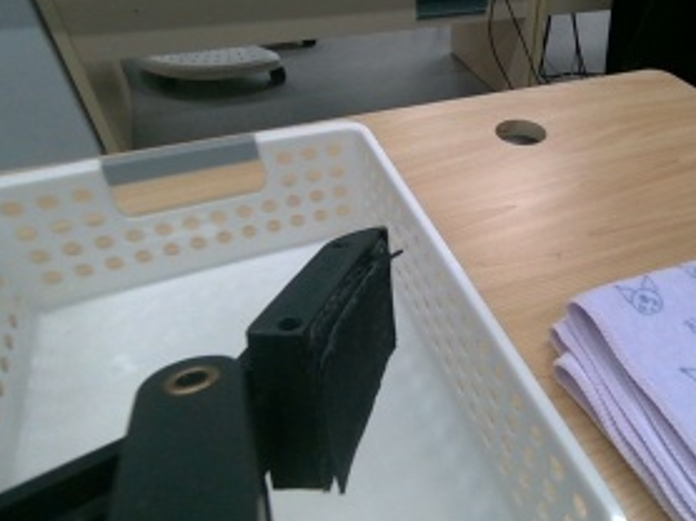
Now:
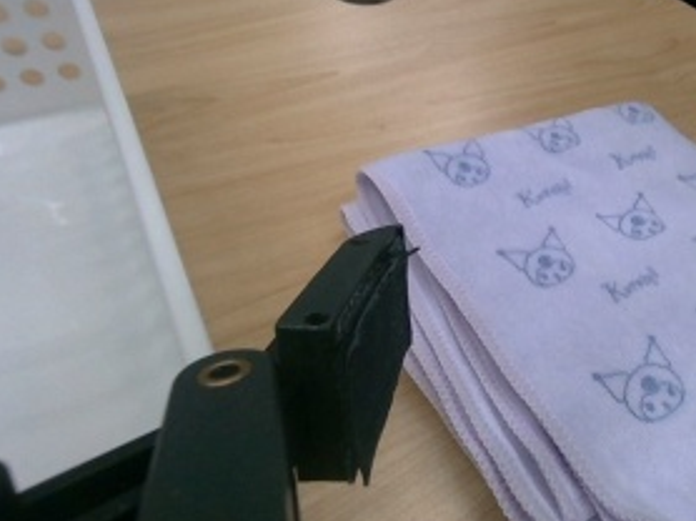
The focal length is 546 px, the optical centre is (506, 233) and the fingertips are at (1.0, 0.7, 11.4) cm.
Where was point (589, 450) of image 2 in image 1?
out of view
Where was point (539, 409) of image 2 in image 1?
out of view
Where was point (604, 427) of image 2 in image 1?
out of view
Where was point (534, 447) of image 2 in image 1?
out of view
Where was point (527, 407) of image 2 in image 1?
out of view
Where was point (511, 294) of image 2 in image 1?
out of view
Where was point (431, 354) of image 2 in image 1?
[644, 446]
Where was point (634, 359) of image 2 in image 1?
out of view
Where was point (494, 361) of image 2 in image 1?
[694, 455]
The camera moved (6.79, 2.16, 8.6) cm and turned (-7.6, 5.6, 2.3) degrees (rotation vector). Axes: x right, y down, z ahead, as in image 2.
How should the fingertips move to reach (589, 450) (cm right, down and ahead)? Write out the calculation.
Match in image 1: out of view, so can't triangulate
Estimated depth ≈ 16.3 cm
Right of the camera = (x − centre x) × depth ÷ focal length = (589 − 506) × 16.3 ÷ 546 = 2.5 cm
Down from the camera = (y − centre y) × depth ÷ focal length = (450 − 233) × 16.3 ÷ 546 = 6.5 cm
Offset = (right, down, depth) − fingertips = (2.5, 6.5, 16.3) − (1.0, 0.7, 11.4) = (1.5, 5.8, 4.9) cm
Would the fingertips close on that exact spot? no
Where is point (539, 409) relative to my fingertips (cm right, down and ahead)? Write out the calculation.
Match in image 1: out of view, so can't triangulate
Estimated depth ≈ 16.8 cm
Right of the camera = (x − centre x) × depth ÷ focal length = (539 − 506) × 16.8 ÷ 546 = 1.0 cm
Down from the camera = (y − centre y) × depth ÷ focal length = (409 − 233) × 16.8 ÷ 546 = 5.4 cm
Offset = (right, down, depth) − fingertips = (1.0, 5.4, 16.8) − (1.0, 0.7, 11.4) = (0.0, 4.7, 5.4) cm
Would the fingertips close on that exact spot? no
